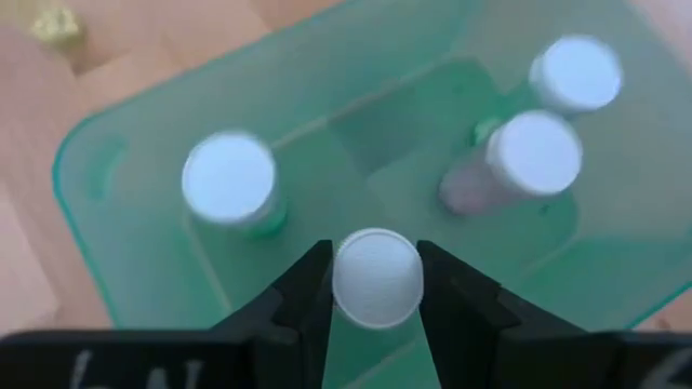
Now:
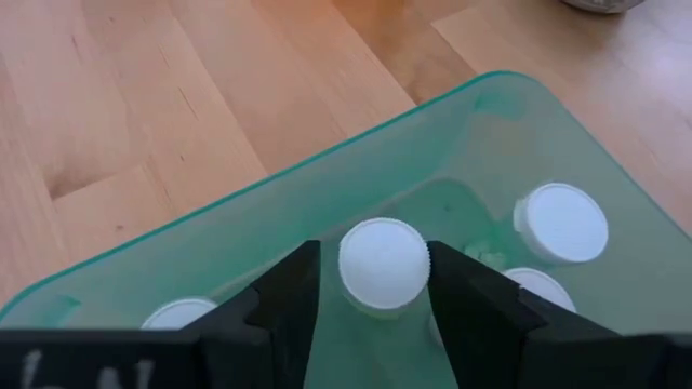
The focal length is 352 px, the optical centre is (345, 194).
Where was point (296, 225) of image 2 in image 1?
[312, 103]
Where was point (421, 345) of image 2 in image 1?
[429, 211]
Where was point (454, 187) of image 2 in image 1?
[467, 68]
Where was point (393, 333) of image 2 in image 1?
[404, 201]
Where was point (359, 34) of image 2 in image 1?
out of view
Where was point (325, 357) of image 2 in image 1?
[343, 220]
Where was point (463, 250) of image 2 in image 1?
[472, 128]
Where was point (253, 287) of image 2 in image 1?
on the gripper
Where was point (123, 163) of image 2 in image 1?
[138, 44]
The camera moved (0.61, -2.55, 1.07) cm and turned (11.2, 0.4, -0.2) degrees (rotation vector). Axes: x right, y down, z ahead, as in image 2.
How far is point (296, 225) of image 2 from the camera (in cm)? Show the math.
In image 1: (312, 103)
Lens distortion: small
With the camera's turn undone = (312, 103) rotated by (-11.2, -0.4, 0.2) degrees = (311, 174)
Parallax in y = 174 - 225 = -51 px
Pixels from centre = 174 - 194 = -20 px
Depth = (focal length * move down - pixels from centre * move ahead) / parallax = (352 * (-2.55) - (-20) * 1.07) / (-51) = (-897.6 - (-21.4)) / (-51) = -876.2 / (-51) = 17.2 cm
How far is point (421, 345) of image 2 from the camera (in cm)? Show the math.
In image 1: (429, 211)
Lens distortion: small
With the camera's turn undone = (429, 211) rotated by (-11.2, -0.4, 0.2) degrees = (429, 282)
Parallax in y = 282 - 345 = -63 px
Pixels from centre = 282 - 194 = 88 px
Depth = (focal length * move down - pixels from centre * move ahead) / parallax = (352 * (-2.55) - 88 * 1.07) / (-63) = (-897.6 - 94.16) / (-63) = -991.76 / (-63) = 15.7 cm
